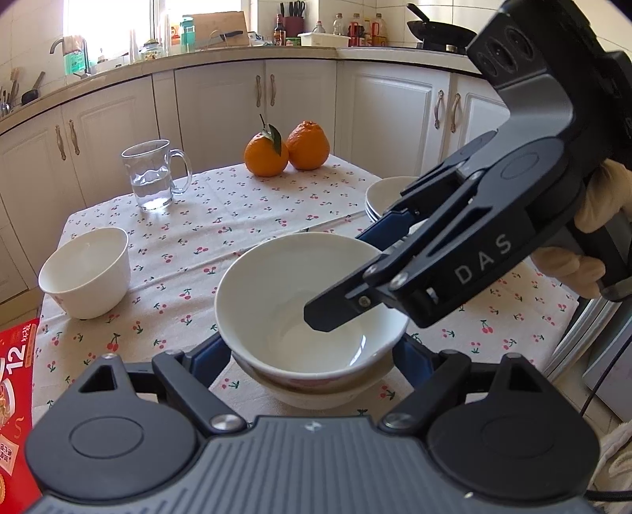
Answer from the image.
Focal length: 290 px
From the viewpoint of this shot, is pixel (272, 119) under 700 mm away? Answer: no
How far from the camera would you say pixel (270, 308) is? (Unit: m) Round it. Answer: 0.19 m
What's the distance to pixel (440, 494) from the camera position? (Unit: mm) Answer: 36 mm
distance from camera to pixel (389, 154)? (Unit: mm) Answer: 1145 mm
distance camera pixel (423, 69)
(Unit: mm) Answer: 818 mm
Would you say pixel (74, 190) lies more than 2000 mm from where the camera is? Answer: no
